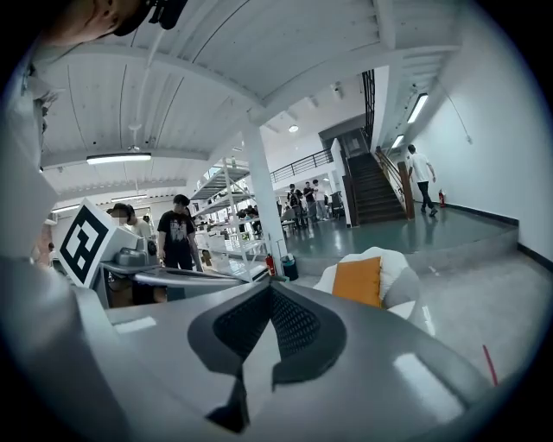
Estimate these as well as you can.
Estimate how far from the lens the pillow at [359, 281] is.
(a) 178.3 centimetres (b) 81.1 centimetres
(b) 81.1 centimetres
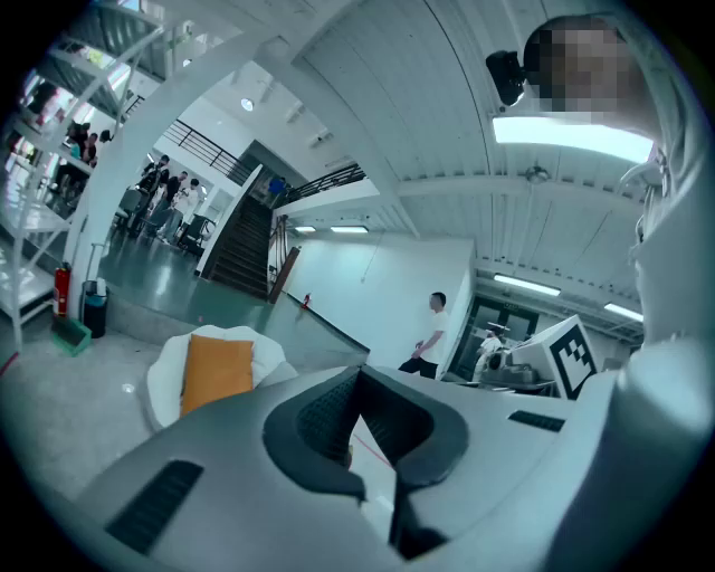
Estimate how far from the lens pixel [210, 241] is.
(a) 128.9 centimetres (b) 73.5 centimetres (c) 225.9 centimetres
(c) 225.9 centimetres
